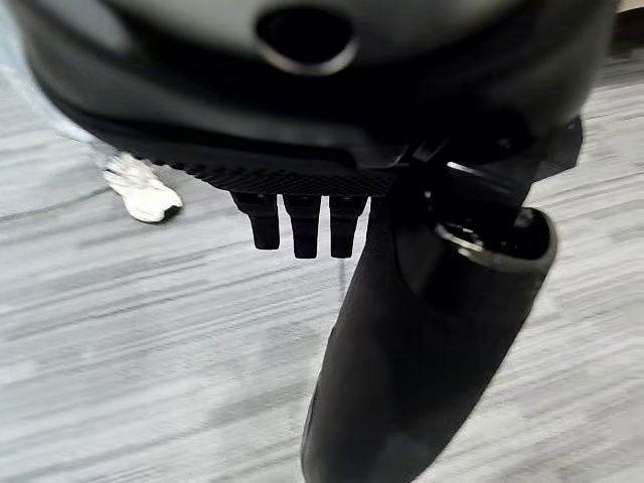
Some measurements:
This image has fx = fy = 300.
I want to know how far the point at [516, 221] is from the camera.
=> Approximately 7.1 centimetres
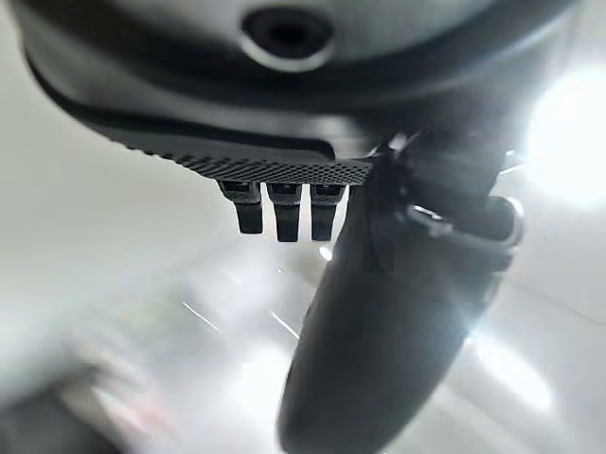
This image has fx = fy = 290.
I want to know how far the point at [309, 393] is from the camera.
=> Approximately 9.6 centimetres
